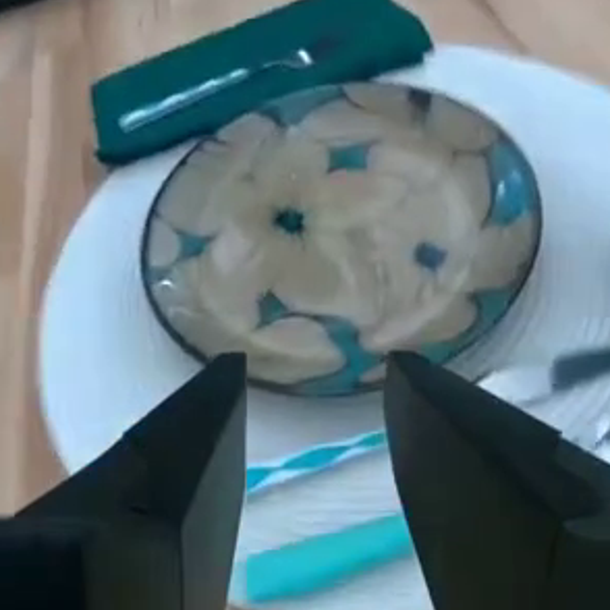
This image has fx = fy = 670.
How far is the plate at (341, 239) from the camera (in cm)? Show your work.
Actual size ~ 20.9 cm
Edges: (154, 313), (528, 163)
Apparent size = sqrt((528 - 154)**2 + (313 - 163)**2) = 403 px
Distance from the camera = focal length * actual size / apparent size = 670 * 20.9 / 403 = 34.7 cm
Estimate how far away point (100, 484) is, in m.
0.062
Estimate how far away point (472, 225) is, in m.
0.353
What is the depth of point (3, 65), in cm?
60.5
